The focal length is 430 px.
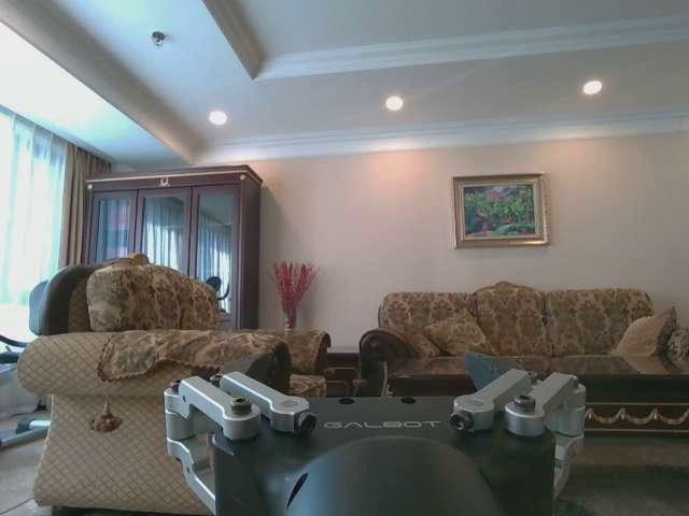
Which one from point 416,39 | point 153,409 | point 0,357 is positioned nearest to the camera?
point 153,409

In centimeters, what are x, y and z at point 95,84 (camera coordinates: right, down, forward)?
(-165.3, -119.1, 276.9)

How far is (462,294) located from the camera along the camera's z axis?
332.7 centimetres

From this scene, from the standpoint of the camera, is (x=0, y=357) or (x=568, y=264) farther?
(x=568, y=264)

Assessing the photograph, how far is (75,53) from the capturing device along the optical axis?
260.6cm

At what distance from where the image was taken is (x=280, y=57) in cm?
298.4

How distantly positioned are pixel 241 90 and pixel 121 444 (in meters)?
2.592

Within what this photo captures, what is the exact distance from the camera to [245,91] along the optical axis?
3206 mm

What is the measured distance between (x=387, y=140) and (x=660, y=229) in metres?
2.385

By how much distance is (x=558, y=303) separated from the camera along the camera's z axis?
3.171 meters

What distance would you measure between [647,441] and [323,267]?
2.697m

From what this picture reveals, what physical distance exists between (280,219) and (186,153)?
110.1 cm

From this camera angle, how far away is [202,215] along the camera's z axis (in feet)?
11.728

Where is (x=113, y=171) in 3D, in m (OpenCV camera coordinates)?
(-2.296, -0.921, 4.161)

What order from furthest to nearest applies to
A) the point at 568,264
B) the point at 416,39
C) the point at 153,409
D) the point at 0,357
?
1. the point at 568,264
2. the point at 416,39
3. the point at 0,357
4. the point at 153,409

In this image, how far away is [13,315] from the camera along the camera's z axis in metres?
3.265

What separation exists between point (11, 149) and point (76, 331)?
258.9 cm

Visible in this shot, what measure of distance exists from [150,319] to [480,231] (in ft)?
9.098

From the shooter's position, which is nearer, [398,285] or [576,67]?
[576,67]

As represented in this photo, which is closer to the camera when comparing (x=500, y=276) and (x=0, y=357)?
(x=0, y=357)

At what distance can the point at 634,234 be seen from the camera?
11.264ft

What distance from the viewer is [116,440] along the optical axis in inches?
58.71

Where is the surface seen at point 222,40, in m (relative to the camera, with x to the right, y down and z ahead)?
(-0.770, -1.401, 2.623)
